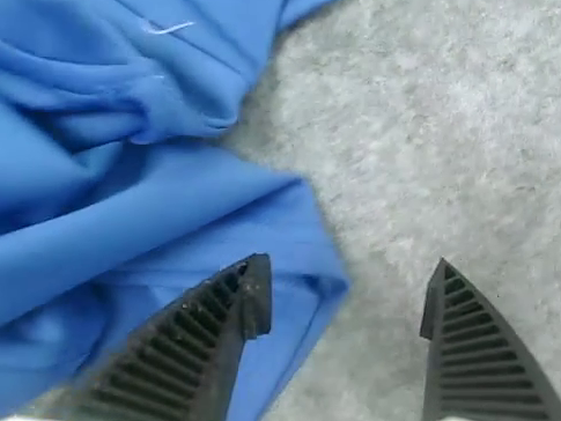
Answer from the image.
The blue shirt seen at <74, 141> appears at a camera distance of 15.4 cm.
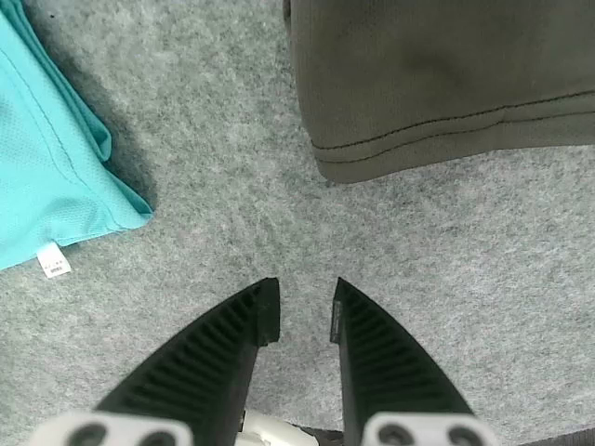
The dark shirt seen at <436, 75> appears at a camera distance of 14.0 cm.
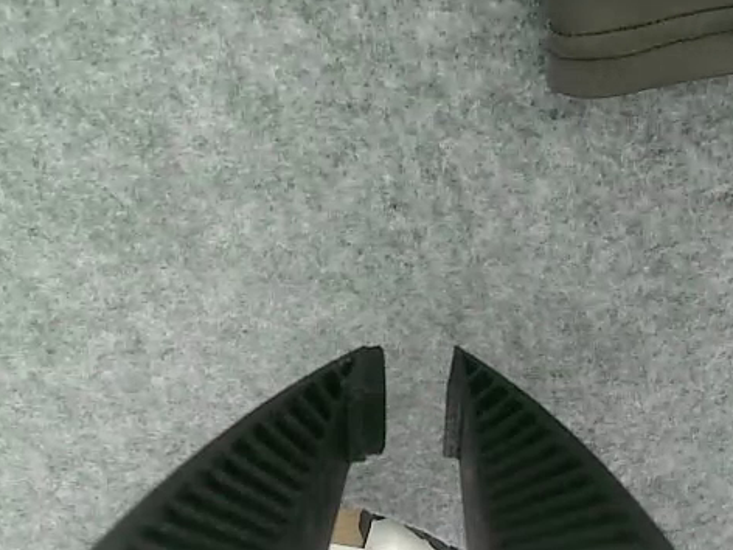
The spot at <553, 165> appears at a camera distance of 20.9 cm.
